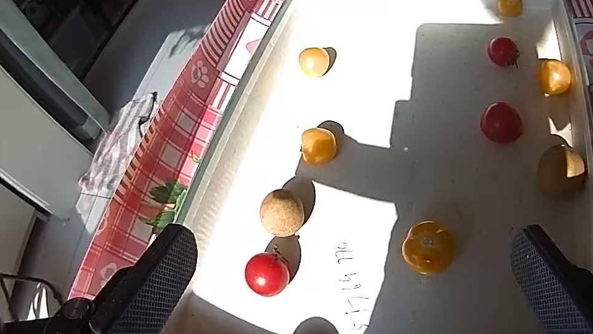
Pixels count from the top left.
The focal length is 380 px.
If the robot picked up the brownish fruit at (x=282, y=212), it would carry it to the yellow tomato at (x=427, y=249) by moving it to the right in the frame.
Moving the brownish fruit at (x=282, y=212) over to the red cherry tomato at (x=499, y=122) requires a horizontal shift in the frame to the right.
The yellow tomato at (x=427, y=249) is the target; the vertical direction the red cherry tomato at (x=499, y=122) needs to travel in the image is down.
the on-screen vertical direction for getting the brownish fruit at (x=282, y=212) to the red cherry tomato at (x=499, y=122) is up
